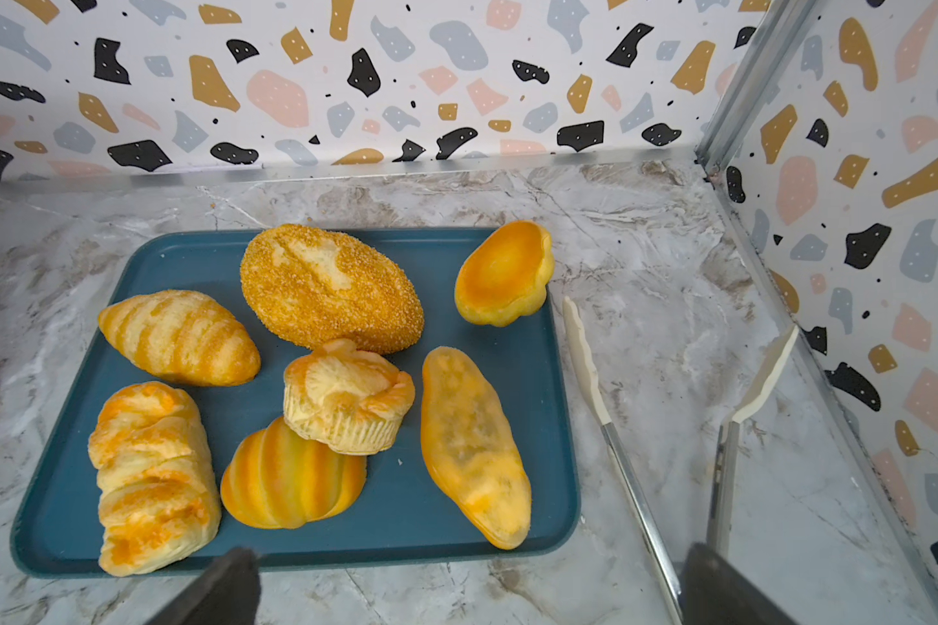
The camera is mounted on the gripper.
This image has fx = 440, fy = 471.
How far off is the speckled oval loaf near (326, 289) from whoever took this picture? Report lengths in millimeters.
Approx. 330 millimeters
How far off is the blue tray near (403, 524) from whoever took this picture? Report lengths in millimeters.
Approx. 301 millimeters
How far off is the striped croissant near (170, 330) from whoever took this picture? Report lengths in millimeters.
Approx. 318 millimeters
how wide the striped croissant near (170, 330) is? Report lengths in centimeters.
Approx. 6.6 centimeters
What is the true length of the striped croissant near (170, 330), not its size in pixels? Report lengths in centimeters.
Approx. 11.0 centimeters
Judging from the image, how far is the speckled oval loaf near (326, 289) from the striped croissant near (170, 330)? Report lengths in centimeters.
Approx. 11.4 centimeters
